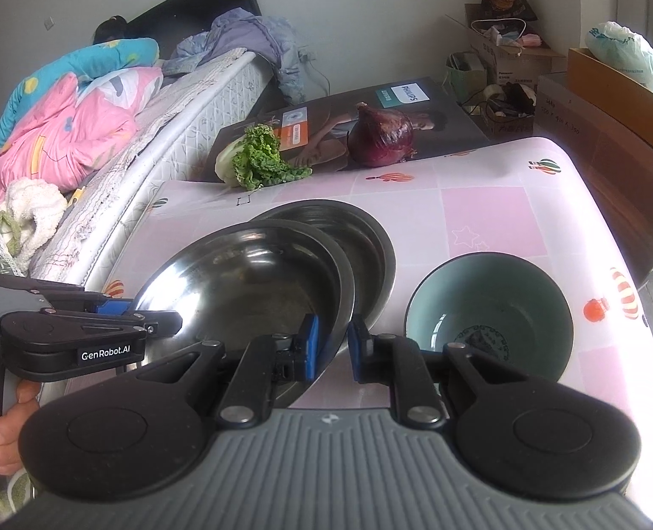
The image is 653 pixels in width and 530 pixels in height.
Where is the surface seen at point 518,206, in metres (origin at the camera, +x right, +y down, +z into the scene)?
(0.207, -0.060, 0.293)

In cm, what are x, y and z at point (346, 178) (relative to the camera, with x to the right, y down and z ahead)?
(2.7, -11.6, 41.3)

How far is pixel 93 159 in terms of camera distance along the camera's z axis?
0.581 meters

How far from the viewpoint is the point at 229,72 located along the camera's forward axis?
0.920m

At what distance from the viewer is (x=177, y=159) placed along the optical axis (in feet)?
2.383

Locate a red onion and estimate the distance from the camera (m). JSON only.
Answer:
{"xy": [383, 133], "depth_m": 0.402}

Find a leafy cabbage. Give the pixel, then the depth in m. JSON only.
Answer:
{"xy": [257, 157], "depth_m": 0.454}

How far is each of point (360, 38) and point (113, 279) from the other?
158.0 centimetres

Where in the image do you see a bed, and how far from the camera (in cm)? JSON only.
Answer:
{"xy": [125, 127], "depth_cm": 66.1}

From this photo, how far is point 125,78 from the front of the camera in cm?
72.9

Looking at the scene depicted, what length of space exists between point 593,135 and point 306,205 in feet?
2.560

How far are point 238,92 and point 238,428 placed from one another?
124.9 cm

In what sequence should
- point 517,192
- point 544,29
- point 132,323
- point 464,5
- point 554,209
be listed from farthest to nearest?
1. point 464,5
2. point 544,29
3. point 517,192
4. point 554,209
5. point 132,323

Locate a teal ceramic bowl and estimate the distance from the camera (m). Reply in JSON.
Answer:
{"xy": [492, 310], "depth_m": 0.216}

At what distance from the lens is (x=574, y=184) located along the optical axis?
1.004ft

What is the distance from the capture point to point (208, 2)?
1119 mm

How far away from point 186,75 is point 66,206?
2.433 feet

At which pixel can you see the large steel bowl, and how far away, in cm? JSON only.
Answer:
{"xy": [249, 280], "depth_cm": 21.4}

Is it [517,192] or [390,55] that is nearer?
[517,192]

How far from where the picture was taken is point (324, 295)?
0.185m

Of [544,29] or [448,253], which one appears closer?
[448,253]

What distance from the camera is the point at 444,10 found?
1130 millimetres
